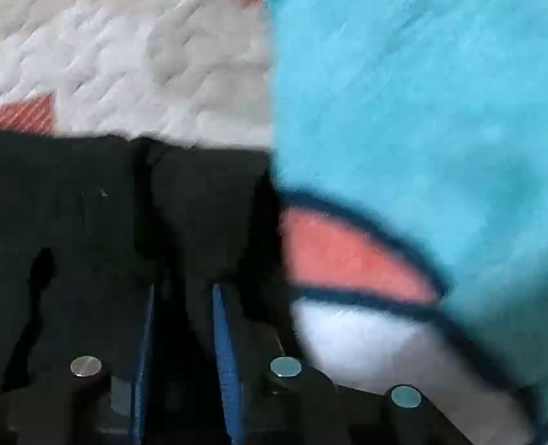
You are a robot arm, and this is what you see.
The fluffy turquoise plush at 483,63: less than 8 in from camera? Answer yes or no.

Yes.

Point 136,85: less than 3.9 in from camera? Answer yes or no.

No.

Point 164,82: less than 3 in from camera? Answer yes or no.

No.

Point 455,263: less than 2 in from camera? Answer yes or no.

No.

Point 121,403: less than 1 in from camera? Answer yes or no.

No.

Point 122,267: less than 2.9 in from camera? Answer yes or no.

No.

